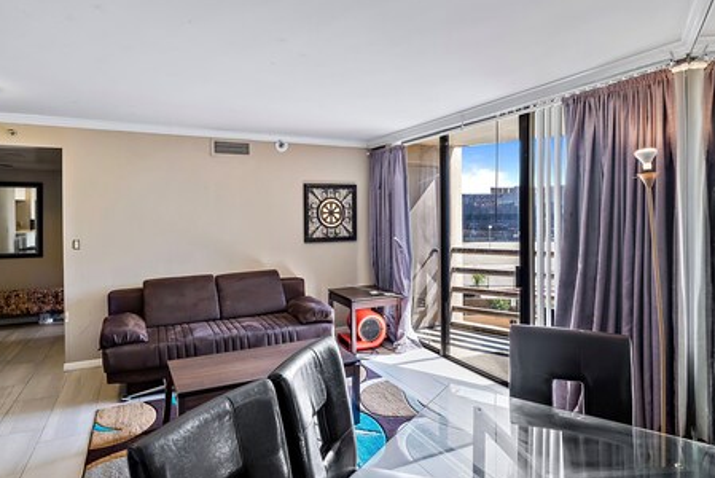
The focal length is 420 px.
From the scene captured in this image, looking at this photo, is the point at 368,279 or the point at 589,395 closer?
the point at 589,395

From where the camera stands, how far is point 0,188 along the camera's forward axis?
5.44m

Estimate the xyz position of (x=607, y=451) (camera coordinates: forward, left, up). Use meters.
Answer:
(1.92, -1.05, -0.89)

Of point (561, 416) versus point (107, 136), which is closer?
point (561, 416)

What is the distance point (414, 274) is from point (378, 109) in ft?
6.95

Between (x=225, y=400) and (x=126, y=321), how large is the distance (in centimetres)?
297

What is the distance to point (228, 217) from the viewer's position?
4695mm

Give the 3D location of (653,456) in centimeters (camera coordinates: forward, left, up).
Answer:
(188, -121, -89)

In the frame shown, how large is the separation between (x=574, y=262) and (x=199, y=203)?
3616 millimetres

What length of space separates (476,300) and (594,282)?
1633 millimetres

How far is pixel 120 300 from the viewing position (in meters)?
4.01

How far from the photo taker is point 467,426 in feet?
7.22

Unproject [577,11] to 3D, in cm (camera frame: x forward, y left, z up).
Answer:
(194, -100, 105)

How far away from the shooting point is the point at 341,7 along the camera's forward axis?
184cm

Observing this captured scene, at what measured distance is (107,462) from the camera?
2524 mm

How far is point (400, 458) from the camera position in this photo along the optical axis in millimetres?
1896

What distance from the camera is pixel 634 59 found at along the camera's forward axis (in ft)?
8.17

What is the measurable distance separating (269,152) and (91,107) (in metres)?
1.91

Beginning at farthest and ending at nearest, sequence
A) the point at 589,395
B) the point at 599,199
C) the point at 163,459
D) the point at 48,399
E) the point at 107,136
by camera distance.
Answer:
the point at 107,136 > the point at 48,399 > the point at 599,199 > the point at 589,395 > the point at 163,459

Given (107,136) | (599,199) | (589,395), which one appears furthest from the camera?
(107,136)

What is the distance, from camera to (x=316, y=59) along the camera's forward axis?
2.49m

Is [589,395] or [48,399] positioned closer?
[589,395]

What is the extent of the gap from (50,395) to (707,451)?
14.2ft
